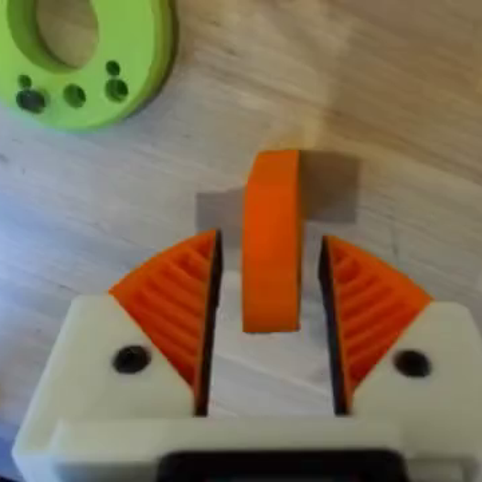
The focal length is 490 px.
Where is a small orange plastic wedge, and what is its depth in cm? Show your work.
Position in the image: (272, 198)
Edges: (243, 241), (301, 241)
Apparent span = 301 − 243 = 58 px
Physical span ≈ 2.3 cm
Depth = focal length × physical span ÷ apparent span = 490 × 2.3 ÷ 58 = 19.4 cm
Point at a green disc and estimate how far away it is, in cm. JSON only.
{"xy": [85, 98], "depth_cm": 21.7}
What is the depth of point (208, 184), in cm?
24.1
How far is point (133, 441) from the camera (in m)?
0.11
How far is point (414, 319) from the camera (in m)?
0.16
